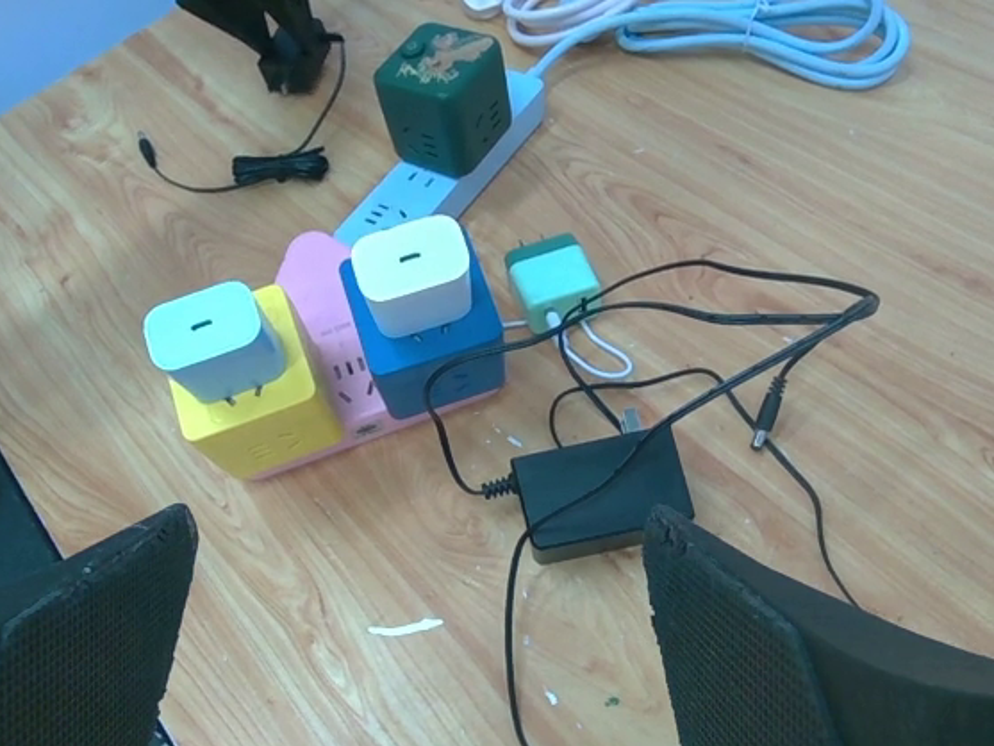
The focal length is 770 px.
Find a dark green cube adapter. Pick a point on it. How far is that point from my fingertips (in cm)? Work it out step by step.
Where the fingertips would meet: pixel (417, 524), depth: about 14.9 cm
Dark green cube adapter: pixel (441, 79), depth: about 40.9 cm
Ahead = object depth - fingertip depth = 40.9 - 14.9 = 26.0 cm
Right of the fingertips: about 0.2 cm
Down from the fingertips: about -20.3 cm
Straight-line distance = sqrt(ahead^2 + right^2 + down^2) = sqrt(26.0^2 + 0.2^2 + (-20.3)^2) = 33.0 cm
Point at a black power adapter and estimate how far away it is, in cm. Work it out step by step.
Pixel: (598, 527)
Opposite edges: (524, 512), (685, 476)
Size in pixels = sqrt((685 - 524)^2 + (512 - 476)^2) = 165 px
True size: about 7.1 cm
Depth = focal length * true size / size in pixels = 770 * 7.1 / 165 = 33.1 cm
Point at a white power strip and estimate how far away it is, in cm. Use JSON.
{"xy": [414, 195], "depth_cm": 45.2}
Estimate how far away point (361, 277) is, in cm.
28.6
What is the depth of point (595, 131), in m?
0.496
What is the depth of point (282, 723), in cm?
33.7
